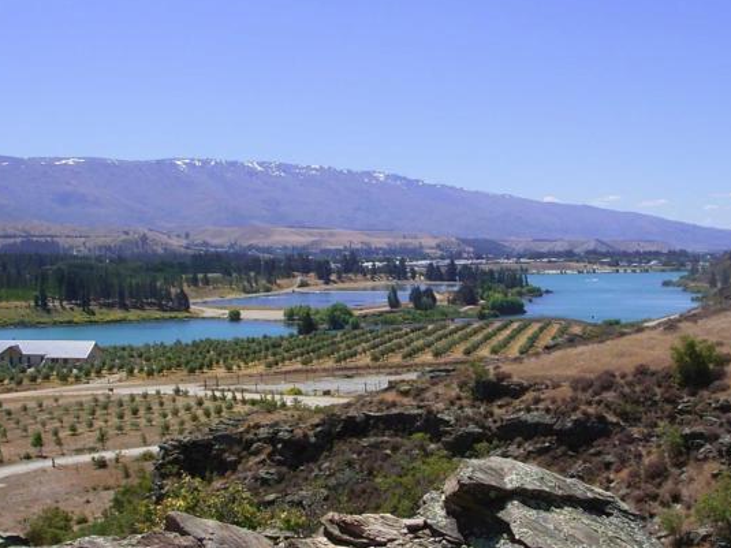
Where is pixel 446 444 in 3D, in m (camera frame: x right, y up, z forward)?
(3.15, -6.68, 31.03)

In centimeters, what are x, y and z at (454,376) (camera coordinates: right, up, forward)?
(425, -492, 3816)

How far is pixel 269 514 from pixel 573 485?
8.90m

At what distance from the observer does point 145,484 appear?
33340mm

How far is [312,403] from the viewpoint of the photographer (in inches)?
2063

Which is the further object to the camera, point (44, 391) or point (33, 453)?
point (44, 391)

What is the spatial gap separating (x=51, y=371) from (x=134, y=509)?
5890cm

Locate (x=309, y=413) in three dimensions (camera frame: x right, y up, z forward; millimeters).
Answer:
(-2561, -6396, 36533)

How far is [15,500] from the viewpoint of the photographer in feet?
113

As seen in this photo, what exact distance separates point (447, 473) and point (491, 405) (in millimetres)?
9463

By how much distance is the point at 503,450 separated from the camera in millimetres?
29499

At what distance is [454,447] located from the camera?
31.0 metres

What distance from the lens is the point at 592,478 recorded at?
26.4 meters

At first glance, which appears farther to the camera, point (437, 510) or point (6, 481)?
point (6, 481)

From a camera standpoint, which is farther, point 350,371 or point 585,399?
point 350,371

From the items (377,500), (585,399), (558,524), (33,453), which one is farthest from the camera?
(33,453)

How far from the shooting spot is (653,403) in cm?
3056

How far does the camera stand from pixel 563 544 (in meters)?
12.1

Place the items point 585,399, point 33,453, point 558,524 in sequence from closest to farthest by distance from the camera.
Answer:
point 558,524 < point 585,399 < point 33,453

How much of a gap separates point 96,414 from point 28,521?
2613cm

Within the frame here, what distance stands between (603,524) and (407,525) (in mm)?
3533

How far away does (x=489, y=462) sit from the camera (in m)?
14.2

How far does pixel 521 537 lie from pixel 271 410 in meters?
31.6
